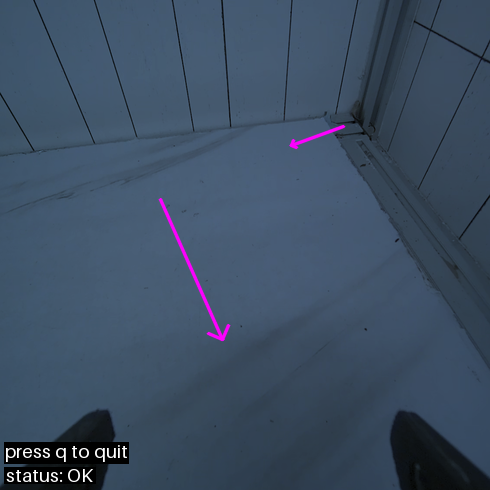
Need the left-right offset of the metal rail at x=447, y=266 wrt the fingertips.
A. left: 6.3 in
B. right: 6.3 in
B
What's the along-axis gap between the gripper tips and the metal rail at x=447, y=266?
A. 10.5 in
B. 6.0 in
B
